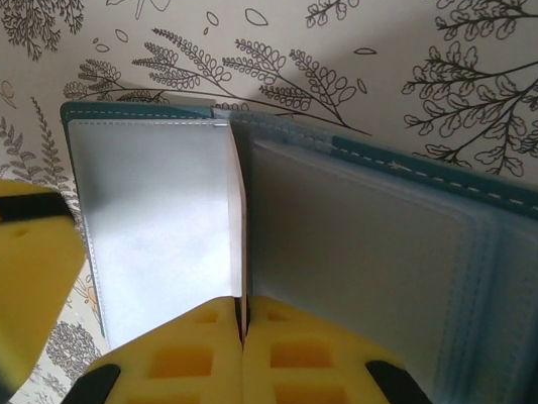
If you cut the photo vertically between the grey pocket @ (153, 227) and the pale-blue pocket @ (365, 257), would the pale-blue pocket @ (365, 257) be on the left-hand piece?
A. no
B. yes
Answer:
A
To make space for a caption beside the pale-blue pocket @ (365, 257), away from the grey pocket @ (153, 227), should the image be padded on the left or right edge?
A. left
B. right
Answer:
B
